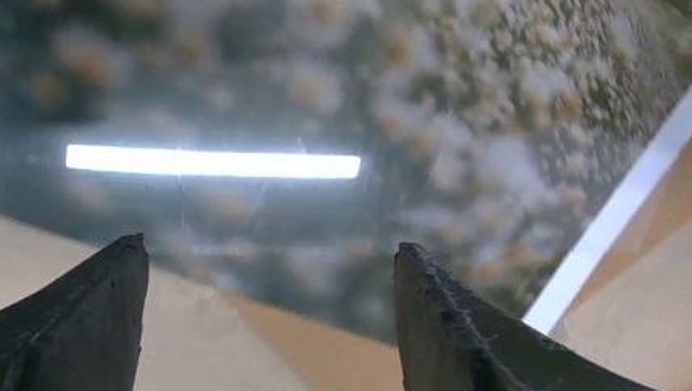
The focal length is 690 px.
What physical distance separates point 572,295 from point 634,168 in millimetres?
55

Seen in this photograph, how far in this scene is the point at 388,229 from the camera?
226 mm

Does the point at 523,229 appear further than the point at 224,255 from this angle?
Yes

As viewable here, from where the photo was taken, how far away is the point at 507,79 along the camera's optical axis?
0.706 ft

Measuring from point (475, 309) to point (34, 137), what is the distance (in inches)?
4.73

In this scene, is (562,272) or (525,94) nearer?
(525,94)

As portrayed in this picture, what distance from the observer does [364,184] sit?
0.701ft

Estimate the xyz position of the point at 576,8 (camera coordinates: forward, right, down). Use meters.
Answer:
(0.213, 0.071, -0.058)

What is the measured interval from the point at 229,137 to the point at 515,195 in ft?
0.34

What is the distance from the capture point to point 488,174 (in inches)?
9.08

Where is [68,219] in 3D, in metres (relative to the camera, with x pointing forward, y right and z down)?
(0.183, -0.075, 0.006)

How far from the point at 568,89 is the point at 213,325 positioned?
13.8 cm

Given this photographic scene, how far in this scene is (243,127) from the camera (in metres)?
0.19

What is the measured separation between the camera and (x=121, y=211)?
18.8cm

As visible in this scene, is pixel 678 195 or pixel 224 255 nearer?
pixel 224 255

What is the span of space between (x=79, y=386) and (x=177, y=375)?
13.3cm

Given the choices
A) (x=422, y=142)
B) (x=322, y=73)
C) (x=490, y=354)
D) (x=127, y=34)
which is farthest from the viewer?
(x=422, y=142)

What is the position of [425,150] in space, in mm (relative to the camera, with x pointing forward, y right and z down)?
(216, 24, -14)

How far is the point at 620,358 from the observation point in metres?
0.32

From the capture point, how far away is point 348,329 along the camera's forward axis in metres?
0.24

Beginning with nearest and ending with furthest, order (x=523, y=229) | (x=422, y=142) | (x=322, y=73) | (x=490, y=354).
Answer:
1. (x=490, y=354)
2. (x=322, y=73)
3. (x=422, y=142)
4. (x=523, y=229)

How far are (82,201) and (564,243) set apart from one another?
171mm

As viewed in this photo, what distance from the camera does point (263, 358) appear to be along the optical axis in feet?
0.78
